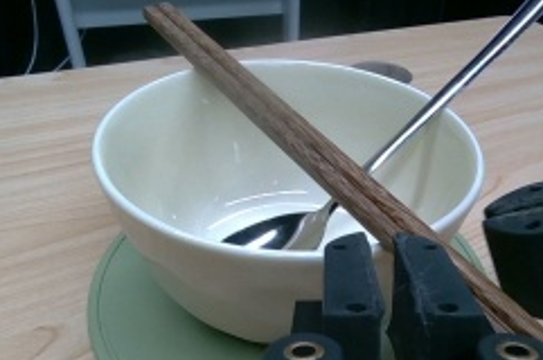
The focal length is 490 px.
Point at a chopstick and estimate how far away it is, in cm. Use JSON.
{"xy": [386, 217], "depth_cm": 11.2}
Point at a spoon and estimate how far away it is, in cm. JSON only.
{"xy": [289, 232], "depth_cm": 18.9}
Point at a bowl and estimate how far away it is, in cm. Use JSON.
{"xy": [197, 176], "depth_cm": 19.8}
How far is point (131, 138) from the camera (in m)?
0.164
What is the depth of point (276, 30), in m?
1.689
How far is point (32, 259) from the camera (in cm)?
20.2
